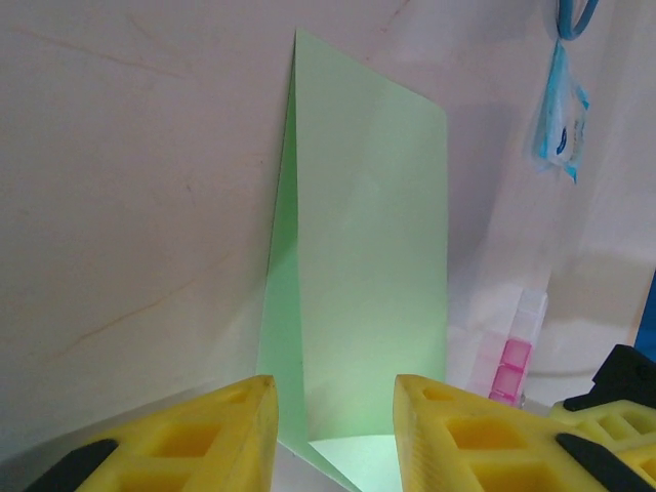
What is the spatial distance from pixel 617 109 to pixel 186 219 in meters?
0.73

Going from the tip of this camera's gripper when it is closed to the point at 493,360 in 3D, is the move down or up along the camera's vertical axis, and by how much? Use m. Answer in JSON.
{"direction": "down", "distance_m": 0.074}

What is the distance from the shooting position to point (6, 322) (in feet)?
0.20

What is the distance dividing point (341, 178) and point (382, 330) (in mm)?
56

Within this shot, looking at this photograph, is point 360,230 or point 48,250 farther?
point 360,230

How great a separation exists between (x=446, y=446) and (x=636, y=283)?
2.291 feet

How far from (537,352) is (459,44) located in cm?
64.8

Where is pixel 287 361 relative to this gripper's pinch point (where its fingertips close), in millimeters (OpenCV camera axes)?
(-13, -3, 17)

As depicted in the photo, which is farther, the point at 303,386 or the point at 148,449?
the point at 303,386

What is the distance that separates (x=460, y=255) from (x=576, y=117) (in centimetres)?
25.6

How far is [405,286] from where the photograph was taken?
0.15 meters

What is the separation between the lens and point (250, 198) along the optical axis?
96 mm

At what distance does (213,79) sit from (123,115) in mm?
21

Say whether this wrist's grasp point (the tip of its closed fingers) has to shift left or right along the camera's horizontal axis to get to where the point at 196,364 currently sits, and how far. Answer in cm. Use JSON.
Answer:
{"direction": "left", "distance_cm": 3.2}

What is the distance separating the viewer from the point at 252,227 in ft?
0.32

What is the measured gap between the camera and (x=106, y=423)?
78 mm

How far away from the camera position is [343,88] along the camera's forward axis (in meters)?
0.11

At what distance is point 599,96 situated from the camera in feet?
2.02

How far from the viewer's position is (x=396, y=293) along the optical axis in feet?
0.48

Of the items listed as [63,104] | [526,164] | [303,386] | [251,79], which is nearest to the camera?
[63,104]

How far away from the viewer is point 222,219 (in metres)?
0.09

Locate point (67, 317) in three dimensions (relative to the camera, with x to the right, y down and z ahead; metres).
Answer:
(-0.045, 0.012, 0.068)

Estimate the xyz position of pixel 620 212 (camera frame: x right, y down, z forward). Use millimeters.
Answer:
(444, -50, 607)

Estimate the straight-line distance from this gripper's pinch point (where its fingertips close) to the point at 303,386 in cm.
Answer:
2.0

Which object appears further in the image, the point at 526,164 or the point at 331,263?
the point at 526,164

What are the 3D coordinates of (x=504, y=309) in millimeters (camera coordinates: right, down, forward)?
(164, 59, 373)

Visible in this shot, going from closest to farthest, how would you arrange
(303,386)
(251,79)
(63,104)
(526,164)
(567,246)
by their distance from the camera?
(63,104) < (251,79) < (303,386) < (526,164) < (567,246)
